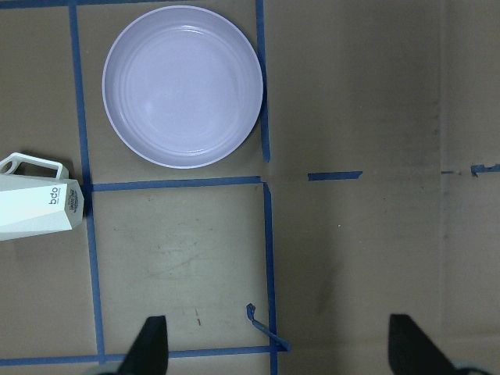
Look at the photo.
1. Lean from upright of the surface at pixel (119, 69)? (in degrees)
61
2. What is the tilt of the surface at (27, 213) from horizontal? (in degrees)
8
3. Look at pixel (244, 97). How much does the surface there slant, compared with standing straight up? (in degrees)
67
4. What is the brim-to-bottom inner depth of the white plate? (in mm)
18
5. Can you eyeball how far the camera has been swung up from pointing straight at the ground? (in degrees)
5
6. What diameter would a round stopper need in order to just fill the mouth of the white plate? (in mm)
190
